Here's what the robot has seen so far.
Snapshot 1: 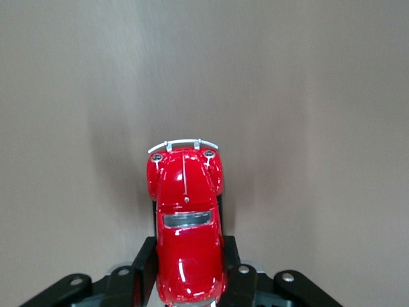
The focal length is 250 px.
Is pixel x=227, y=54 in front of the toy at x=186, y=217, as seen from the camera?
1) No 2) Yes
1
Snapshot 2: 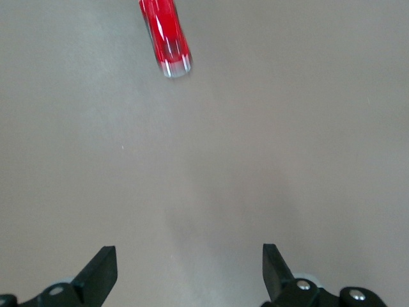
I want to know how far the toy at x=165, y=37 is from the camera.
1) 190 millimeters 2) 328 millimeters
2
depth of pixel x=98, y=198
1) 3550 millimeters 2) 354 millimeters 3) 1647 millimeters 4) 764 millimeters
2
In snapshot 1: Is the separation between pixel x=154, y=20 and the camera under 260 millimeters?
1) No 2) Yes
2
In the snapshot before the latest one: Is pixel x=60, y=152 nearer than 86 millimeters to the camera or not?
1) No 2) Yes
1
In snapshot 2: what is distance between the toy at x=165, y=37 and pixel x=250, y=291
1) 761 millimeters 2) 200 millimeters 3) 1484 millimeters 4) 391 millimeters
4
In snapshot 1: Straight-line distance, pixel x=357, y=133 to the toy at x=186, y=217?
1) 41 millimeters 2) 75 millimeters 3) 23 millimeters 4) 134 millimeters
4
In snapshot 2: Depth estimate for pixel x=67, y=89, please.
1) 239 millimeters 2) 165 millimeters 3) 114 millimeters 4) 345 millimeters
4
